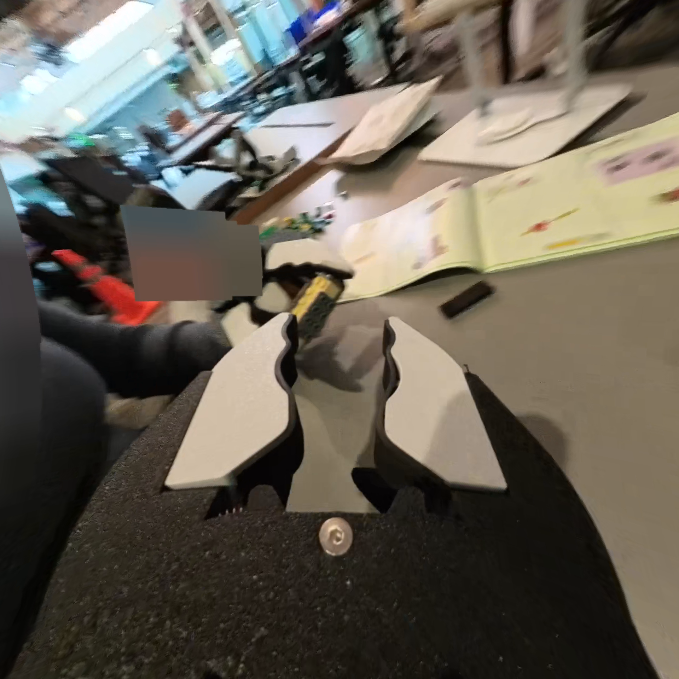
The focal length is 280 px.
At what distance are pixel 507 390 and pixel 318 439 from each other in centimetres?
15.9

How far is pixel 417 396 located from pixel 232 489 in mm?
53

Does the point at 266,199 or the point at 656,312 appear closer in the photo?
the point at 656,312

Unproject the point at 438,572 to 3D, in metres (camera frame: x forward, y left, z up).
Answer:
(0.045, -0.016, -0.037)

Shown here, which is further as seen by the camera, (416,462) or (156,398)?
(156,398)

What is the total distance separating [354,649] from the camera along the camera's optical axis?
38 millimetres

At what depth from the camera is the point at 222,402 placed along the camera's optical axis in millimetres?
80

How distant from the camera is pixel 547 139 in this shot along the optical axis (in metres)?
0.363

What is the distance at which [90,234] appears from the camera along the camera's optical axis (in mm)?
2799

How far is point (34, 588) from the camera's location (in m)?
0.155

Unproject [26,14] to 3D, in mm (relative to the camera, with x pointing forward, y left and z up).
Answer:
(3698, 4060, 4216)

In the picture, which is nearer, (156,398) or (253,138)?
(156,398)

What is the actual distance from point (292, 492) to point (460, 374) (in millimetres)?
201

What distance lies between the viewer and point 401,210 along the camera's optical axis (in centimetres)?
41.7

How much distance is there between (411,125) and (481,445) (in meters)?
0.658

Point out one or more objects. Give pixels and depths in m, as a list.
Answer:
- assembly (318, 305): 0.175 m
- open instruction booklet (514, 227): 0.301 m

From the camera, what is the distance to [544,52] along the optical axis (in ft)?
6.889

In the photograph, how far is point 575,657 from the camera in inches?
1.49
